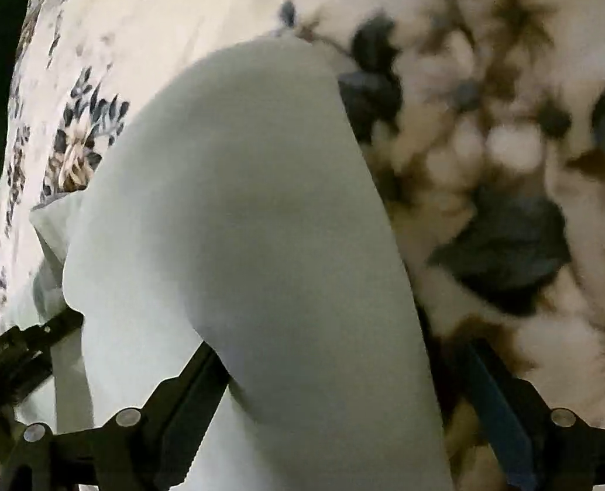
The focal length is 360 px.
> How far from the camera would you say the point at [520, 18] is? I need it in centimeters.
9.5
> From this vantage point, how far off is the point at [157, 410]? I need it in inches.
3.0
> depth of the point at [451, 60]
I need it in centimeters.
11.2
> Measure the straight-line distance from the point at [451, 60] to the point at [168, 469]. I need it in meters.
0.152
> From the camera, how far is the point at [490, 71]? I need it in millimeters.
104
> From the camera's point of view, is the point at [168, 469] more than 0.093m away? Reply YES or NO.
NO.
